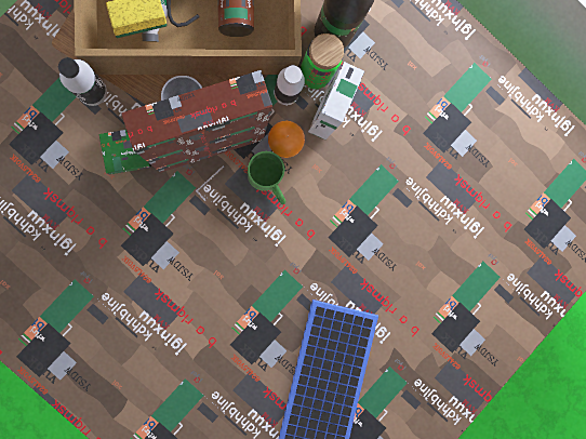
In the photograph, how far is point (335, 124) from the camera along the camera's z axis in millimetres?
1007

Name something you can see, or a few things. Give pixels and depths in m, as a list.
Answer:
- sponge (136, 14): 1.015 m
- mug (267, 173): 1.139 m
- bottle (82, 81): 0.987 m

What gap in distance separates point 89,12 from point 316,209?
1.771 feet

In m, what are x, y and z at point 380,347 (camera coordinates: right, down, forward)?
(0.168, 0.247, 1.156)

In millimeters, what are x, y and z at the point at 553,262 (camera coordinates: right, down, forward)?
(515, 85, 1193)

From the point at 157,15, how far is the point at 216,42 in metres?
0.15

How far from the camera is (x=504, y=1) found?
1221mm

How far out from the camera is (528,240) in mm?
1189

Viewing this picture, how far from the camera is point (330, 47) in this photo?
1010mm

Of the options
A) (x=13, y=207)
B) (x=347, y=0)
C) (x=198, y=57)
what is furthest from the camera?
(x=13, y=207)

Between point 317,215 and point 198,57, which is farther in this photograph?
point 317,215

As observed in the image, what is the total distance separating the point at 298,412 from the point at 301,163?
0.47 m

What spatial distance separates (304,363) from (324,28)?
0.62 metres

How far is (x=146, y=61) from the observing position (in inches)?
40.89

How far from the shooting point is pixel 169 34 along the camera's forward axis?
3.702ft

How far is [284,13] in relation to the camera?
1.15 metres

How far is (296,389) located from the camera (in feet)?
3.68

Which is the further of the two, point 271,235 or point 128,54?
point 271,235
